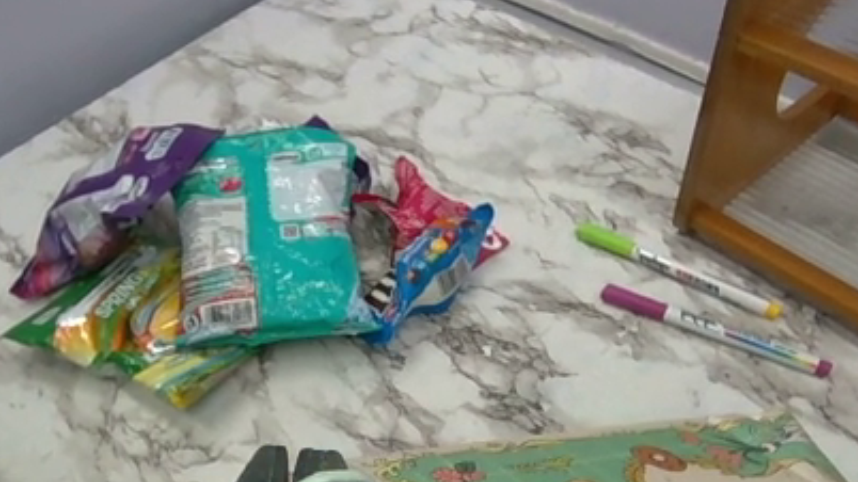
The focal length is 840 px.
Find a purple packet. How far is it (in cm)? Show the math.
Pixel: (109, 195)
Edge pixels: (22, 298), (172, 126)
Size in the image = √((172 - 22)² + (298 - 126)²) = 228 px
Actual size ≈ 16.7 cm
Depth = focal length × actual size / size in the image = 840 × 16.7 / 228 = 61.5 cm
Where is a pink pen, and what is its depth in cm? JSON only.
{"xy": [632, 301], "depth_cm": 54.2}
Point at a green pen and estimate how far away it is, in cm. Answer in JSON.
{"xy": [598, 237], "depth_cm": 58.0}
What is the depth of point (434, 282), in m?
0.539
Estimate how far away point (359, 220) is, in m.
0.615
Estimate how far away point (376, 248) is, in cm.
60.6
